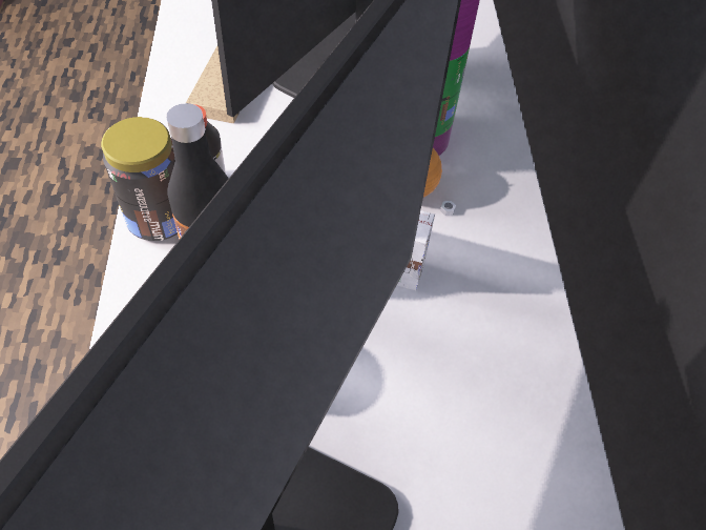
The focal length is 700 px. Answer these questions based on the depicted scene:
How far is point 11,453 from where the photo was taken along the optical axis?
0.600 ft

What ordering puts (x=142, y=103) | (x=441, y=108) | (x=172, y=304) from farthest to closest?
(x=142, y=103) > (x=441, y=108) > (x=172, y=304)

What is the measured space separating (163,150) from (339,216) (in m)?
0.40

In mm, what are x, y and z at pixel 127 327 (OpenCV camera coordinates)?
(-66, 18, 206)

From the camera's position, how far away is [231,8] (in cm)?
67.1

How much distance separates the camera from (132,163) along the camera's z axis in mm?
691

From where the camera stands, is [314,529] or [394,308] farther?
[394,308]

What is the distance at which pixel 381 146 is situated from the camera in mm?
384

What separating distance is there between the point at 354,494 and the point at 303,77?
57.0 cm

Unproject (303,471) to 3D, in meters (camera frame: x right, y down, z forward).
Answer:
(-0.046, 0.190, 0.641)

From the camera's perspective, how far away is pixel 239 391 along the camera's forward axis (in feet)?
1.05

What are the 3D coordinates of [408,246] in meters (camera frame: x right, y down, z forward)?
(0.047, -0.016, 0.598)

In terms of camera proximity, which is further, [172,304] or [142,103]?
[142,103]

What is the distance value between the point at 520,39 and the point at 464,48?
0.78 metres

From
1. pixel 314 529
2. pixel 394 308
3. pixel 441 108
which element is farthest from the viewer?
pixel 441 108

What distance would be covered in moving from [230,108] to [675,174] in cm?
53.2

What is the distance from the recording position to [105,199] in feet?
6.29

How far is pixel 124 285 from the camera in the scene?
760mm

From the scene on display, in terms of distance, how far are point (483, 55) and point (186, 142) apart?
0.57m

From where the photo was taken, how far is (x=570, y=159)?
1.18 metres

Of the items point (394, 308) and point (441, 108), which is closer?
point (394, 308)

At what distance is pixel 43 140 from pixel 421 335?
5.497 ft

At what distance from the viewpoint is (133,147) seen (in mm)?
702
